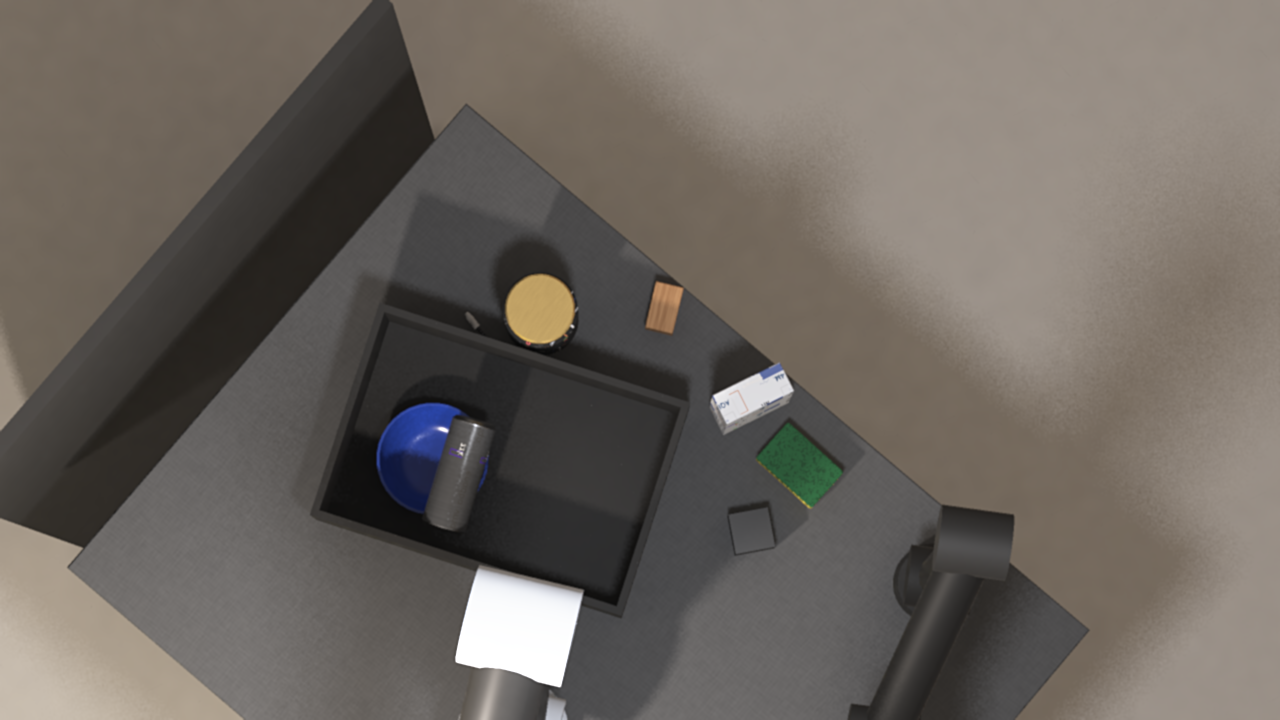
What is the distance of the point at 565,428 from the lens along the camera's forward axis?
5284 mm

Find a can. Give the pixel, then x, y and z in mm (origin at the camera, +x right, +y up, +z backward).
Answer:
(458, 474), at (-211, -133, -5181)

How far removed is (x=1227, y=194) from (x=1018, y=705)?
121.4 centimetres

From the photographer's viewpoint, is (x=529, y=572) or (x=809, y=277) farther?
(x=809, y=277)

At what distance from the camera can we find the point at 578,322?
208.09 inches

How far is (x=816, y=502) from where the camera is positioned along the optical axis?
206.72 inches

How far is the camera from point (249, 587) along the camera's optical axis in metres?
5.269

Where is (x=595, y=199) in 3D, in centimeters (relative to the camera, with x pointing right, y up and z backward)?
(-6.2, 22.4, -621.8)

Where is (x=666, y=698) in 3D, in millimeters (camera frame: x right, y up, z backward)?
(31, -400, -5260)

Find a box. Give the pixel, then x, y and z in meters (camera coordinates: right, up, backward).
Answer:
(751, 398), at (0.128, -0.044, -5.109)

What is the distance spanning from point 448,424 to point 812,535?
0.451 m

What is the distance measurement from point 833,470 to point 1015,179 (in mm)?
1084

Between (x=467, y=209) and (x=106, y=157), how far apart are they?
106.5 cm

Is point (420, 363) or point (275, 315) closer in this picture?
point (420, 363)

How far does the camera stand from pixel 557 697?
17.255 feet

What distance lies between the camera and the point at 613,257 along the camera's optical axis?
5304 millimetres

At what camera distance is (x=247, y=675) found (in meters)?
5.260

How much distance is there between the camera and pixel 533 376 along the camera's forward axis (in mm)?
5289
